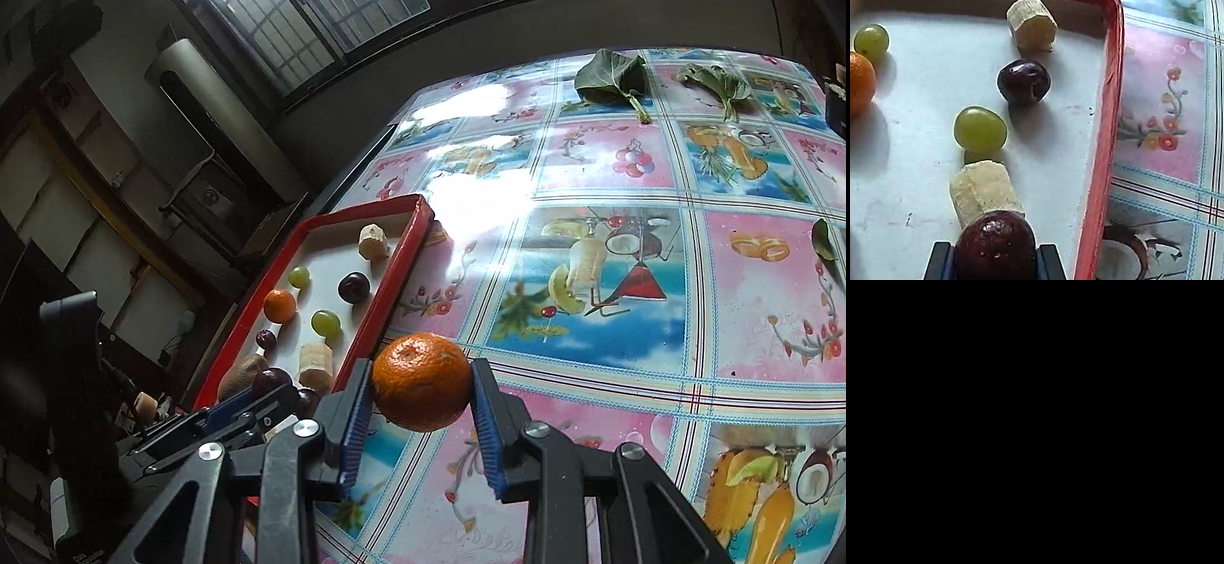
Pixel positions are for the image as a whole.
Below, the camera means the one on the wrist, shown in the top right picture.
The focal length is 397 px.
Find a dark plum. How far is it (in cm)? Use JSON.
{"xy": [995, 260], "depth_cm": 10.9}
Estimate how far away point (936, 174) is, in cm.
19.7
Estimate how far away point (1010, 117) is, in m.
0.217
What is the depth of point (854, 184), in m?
0.194
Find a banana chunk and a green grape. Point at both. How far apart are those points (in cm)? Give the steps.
Banana chunk: pixel (985, 195), depth ≈ 16.0 cm
Green grape: pixel (979, 127), depth ≈ 18.9 cm
Difference in the image plane ≈ 2.9 cm
Depth difference = 18.9 - 16.0 = 2.9 cm
Total distance = sqrt(difference in the image plane^2 + depth difference^2) = sqrt(2.9^2 + 2.9^2) = 4.1 cm
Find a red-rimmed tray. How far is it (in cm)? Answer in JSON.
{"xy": [1104, 130], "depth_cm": 18.5}
